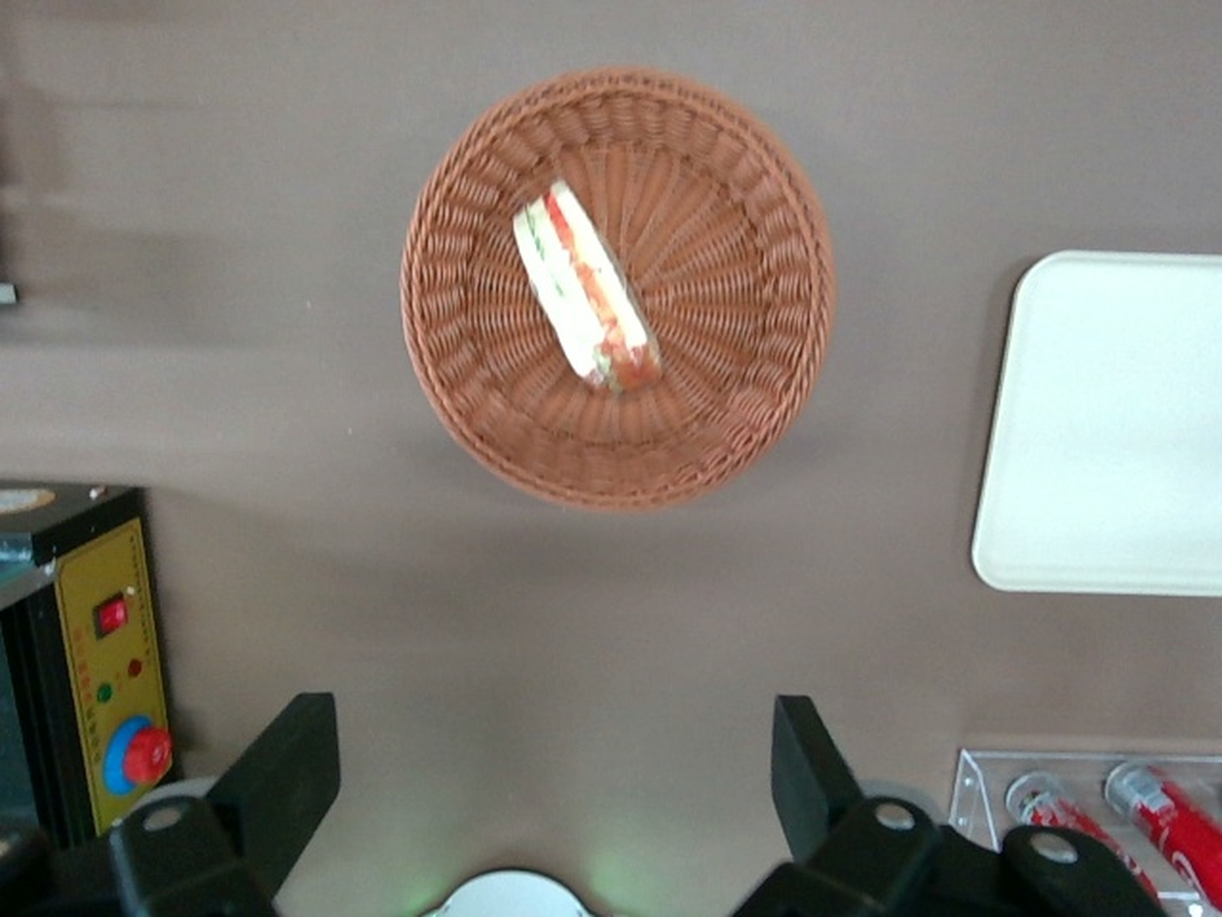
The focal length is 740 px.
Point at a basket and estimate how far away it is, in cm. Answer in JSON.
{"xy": [736, 384], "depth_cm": 55.4}
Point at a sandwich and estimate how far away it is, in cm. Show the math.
Location: (583, 287)
Endpoints: (545, 310), (619, 271)
Size in pixels = √((619 - 545)² + (310 - 271)²) = 84 px
Actual size ≈ 5.2 cm
Depth = focal length · actual size / size in pixels = 740 · 5.2 / 84 = 45.8 cm
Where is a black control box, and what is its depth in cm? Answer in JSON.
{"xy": [107, 669], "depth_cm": 55.0}
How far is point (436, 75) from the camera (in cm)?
51.7
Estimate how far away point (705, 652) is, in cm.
62.9
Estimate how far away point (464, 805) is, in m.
0.669
